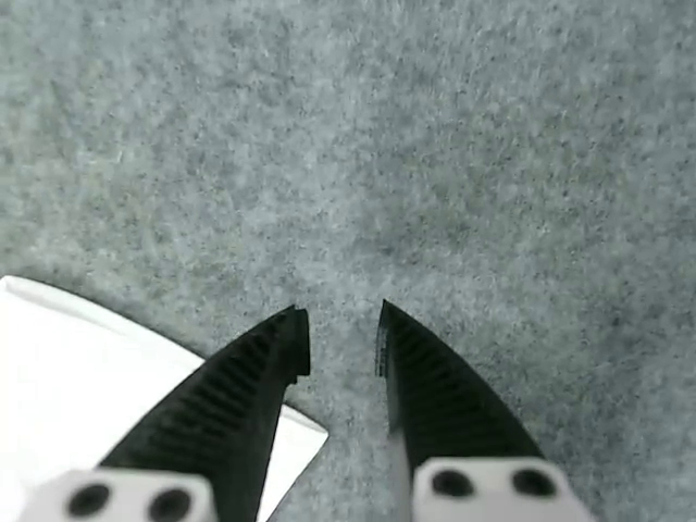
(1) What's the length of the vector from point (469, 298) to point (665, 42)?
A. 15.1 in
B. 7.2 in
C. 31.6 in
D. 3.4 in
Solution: D
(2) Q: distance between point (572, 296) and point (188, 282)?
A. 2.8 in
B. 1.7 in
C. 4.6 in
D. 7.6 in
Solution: C
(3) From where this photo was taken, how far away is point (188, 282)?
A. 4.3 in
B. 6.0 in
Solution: B
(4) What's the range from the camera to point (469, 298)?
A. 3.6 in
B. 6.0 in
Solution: B
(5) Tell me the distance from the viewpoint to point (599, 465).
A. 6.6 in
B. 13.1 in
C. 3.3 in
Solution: A
